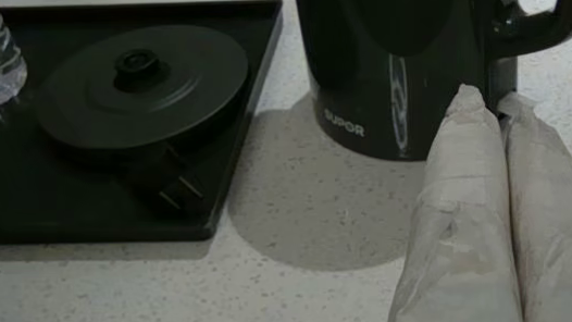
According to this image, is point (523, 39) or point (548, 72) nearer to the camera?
point (523, 39)

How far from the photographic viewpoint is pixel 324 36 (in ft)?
1.295

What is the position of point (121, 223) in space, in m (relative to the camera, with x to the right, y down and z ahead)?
(-0.091, 0.036, 0.428)

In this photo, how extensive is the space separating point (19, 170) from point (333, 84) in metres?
0.210

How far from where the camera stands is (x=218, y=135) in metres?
0.468

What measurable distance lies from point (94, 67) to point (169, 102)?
0.075m

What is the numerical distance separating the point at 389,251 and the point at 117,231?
0.154 m

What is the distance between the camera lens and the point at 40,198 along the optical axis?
0.461 meters

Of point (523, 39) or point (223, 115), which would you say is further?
point (223, 115)

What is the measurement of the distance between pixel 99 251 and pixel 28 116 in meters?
0.146

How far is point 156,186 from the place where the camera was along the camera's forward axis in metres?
0.426

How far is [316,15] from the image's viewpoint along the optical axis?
39.0 centimetres

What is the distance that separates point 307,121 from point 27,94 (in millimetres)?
211

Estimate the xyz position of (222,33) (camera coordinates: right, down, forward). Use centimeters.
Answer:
(-4.6, -9.8, 56.9)

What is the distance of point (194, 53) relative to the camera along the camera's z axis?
519mm

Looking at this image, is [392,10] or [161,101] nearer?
[392,10]

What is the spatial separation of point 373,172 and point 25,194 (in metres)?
0.211

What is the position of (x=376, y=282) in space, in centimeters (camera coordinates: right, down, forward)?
(4.8, 6.4, 36.7)

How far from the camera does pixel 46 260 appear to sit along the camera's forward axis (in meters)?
0.427

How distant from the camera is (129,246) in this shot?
16.67 inches

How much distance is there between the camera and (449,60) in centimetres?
37.6
